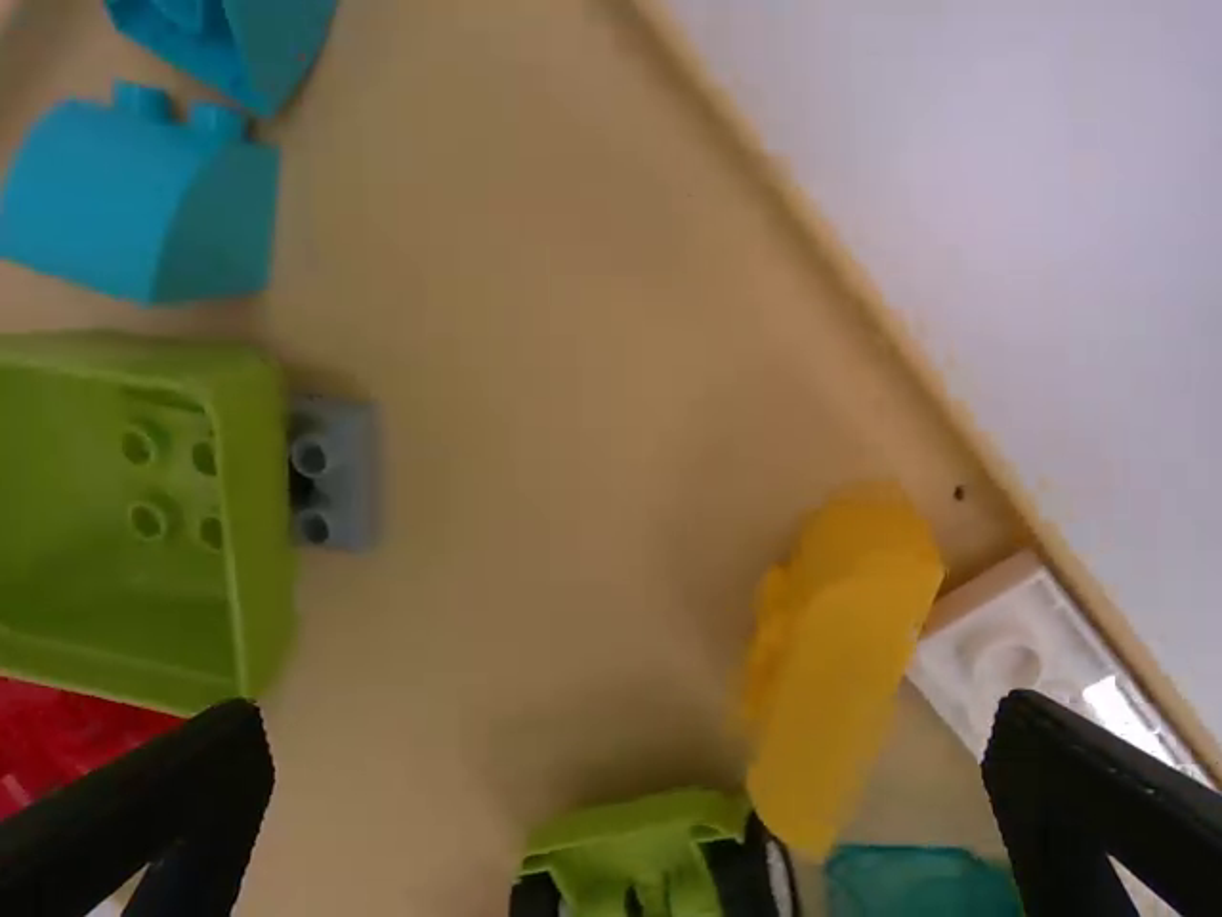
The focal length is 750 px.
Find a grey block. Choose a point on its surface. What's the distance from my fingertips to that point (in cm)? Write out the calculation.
Where the fingertips would meet: at (631, 736), depth ≈ 9.5 cm
Grey block: at (352, 478), depth ≈ 16.2 cm
Forward = object depth − fingertip depth = 16.2 − 9.5 = 6.7 cm
Right of the fingertips ≈ -6.1 cm
Down from the fingertips ≈ -3.2 cm
Straight-line distance = √(forward² + right² + down²) = √(6.7² + (-6.1)² + (-3.2)²) = 9.6 cm
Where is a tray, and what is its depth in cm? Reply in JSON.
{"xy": [514, 381], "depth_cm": 15.5}
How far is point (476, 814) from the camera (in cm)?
20.0
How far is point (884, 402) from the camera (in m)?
0.142
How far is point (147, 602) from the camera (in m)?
0.155
